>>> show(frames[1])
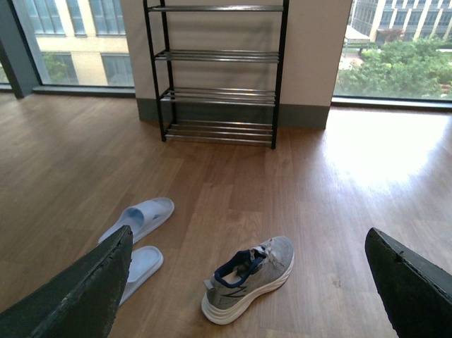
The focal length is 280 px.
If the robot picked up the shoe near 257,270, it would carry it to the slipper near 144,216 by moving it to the left in the frame.
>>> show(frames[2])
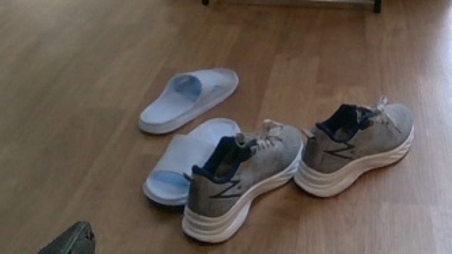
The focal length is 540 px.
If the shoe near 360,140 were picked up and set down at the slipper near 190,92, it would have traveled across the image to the left.
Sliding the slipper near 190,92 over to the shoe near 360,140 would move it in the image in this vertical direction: down.
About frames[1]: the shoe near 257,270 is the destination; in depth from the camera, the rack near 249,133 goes closer
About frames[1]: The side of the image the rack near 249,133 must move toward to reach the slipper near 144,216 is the left.
